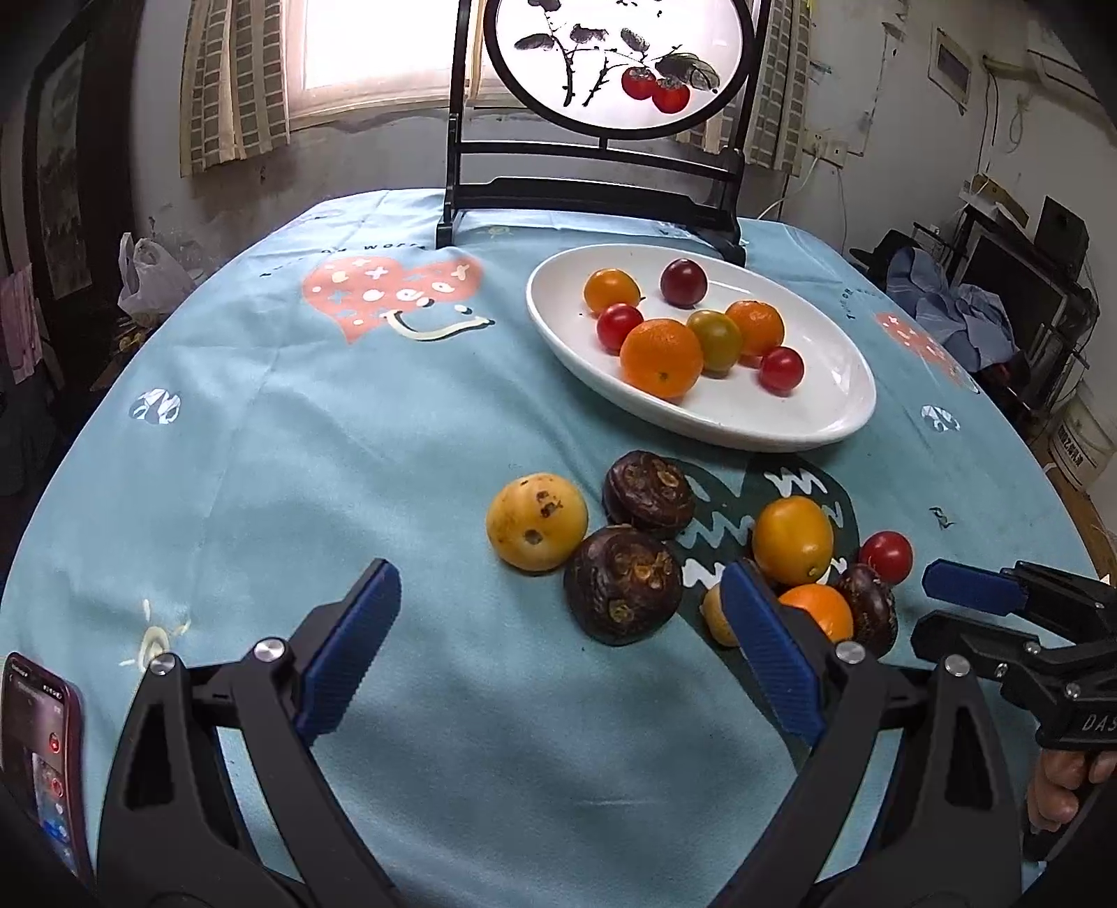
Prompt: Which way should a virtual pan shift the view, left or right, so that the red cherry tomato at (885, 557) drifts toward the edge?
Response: left

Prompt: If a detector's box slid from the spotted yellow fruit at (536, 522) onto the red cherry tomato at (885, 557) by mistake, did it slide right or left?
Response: right

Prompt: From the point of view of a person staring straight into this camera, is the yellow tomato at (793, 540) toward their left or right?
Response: left

